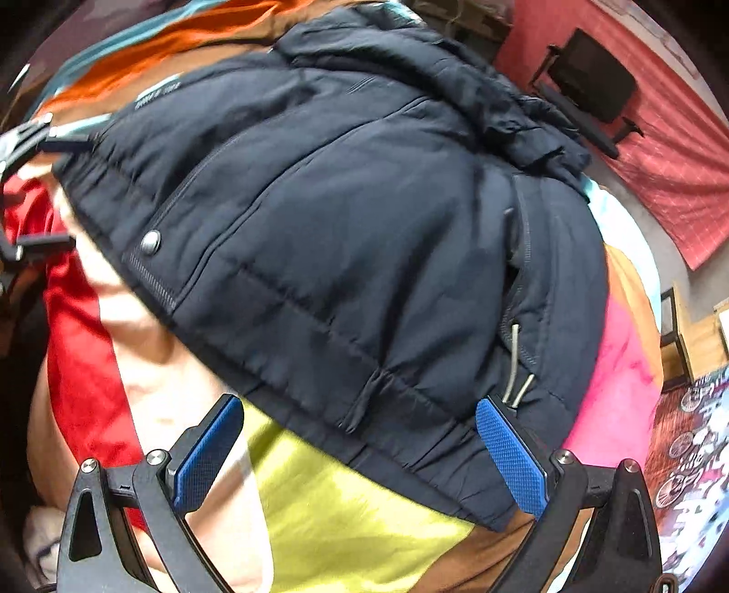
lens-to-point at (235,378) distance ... 13 cm
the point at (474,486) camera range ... 11 cm
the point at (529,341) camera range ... 13 cm
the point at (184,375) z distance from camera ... 13 cm
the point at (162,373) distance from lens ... 13 cm
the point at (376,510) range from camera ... 12 cm
